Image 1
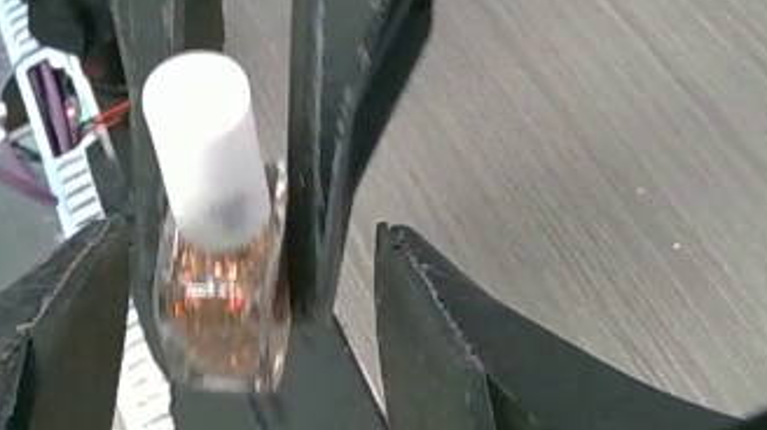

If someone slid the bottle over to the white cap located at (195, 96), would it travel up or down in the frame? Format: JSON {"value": "up"}
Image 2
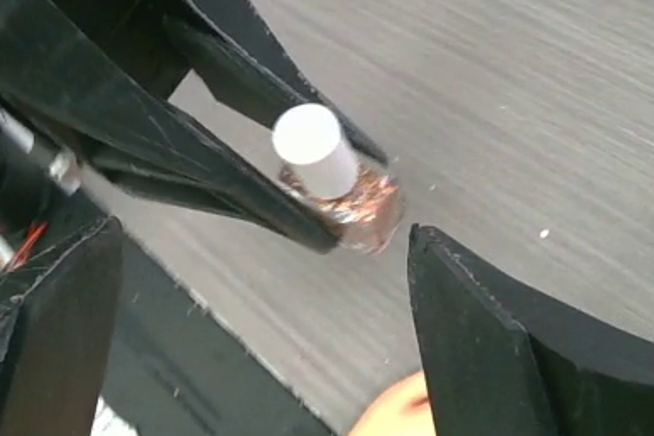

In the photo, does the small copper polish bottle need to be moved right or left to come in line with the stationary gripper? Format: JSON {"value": "left"}
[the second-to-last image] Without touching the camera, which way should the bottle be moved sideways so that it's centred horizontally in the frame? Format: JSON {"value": "right"}
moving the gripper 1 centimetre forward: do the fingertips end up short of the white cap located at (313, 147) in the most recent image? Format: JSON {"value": true}
